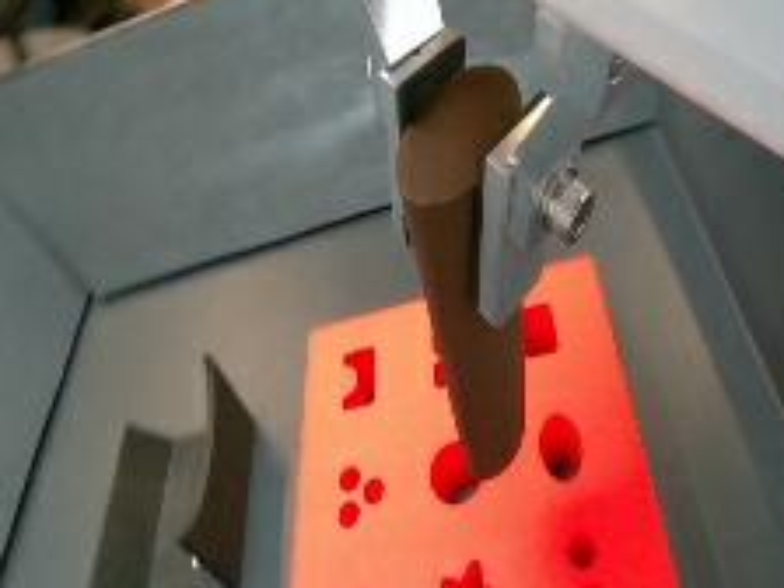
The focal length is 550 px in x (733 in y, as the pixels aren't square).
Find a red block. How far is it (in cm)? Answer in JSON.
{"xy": [526, 582], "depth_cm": 31.6}
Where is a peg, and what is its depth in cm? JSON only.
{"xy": [463, 302], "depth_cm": 15.5}
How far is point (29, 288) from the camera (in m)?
0.588
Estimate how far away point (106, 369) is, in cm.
56.3
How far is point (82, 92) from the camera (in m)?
0.593
